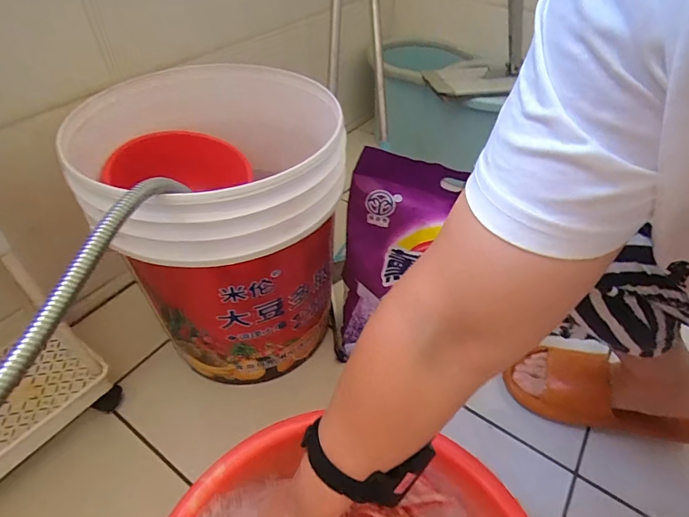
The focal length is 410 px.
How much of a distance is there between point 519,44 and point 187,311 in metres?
0.840

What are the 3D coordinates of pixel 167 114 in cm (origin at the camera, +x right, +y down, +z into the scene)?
(-26.1, -21.2, 60.5)

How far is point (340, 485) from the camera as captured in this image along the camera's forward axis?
12.60 inches

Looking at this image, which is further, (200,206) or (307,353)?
(307,353)

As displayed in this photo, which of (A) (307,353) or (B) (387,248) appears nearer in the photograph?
(B) (387,248)

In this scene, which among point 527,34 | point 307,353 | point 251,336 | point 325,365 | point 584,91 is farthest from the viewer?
point 527,34

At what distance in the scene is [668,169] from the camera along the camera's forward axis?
0.560 ft

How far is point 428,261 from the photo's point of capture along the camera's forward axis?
0.269 metres

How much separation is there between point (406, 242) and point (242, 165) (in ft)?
0.847

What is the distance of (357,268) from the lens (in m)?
0.611

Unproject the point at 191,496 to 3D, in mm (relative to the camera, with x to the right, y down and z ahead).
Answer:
(-151, 234, 405)

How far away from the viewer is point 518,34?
853mm

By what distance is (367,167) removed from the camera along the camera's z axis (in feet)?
1.687

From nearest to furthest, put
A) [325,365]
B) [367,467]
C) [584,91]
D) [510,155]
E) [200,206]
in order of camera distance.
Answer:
[584,91], [510,155], [367,467], [200,206], [325,365]

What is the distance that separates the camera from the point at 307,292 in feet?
1.765

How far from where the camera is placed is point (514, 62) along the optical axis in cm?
87.2

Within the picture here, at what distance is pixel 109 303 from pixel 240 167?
0.343m

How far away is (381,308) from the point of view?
0.289 metres

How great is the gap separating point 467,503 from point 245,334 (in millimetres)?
316

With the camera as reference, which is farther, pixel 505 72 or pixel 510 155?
pixel 505 72

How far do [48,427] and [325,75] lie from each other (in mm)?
1008

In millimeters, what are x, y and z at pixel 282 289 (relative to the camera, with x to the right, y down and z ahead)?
(-75, 37, 495)

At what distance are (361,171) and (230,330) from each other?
259mm
